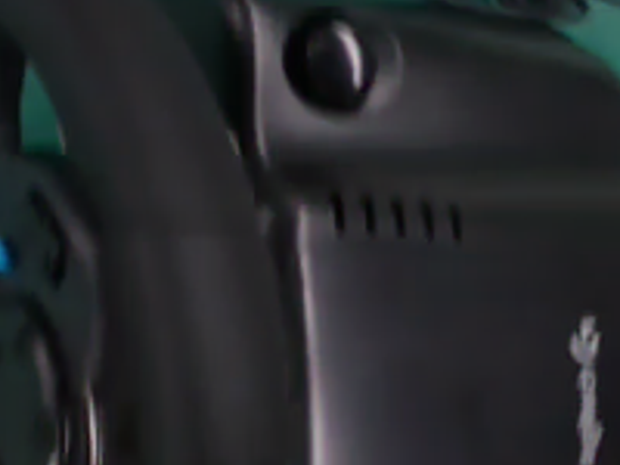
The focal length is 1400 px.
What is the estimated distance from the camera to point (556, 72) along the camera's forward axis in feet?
1.54

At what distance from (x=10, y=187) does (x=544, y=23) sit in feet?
0.68

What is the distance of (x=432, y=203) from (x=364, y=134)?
1.14 inches

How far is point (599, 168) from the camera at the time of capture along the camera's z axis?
0.46 m

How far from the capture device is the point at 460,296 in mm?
421

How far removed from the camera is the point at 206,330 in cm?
28.8

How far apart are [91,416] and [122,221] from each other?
0.10 m

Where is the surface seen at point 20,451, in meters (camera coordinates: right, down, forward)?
(-0.082, 0.062, 0.394)

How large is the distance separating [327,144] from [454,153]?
4.5cm

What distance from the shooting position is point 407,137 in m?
0.43

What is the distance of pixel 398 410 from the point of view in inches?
16.02

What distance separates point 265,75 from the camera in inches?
16.36

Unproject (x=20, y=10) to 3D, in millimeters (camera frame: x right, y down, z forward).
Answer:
(-69, -53, 334)

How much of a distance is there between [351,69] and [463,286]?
0.07 m

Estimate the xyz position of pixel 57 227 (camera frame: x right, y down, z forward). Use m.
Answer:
(-0.066, -0.001, 0.364)

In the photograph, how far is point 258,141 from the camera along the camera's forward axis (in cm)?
40.9

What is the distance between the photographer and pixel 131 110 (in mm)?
302
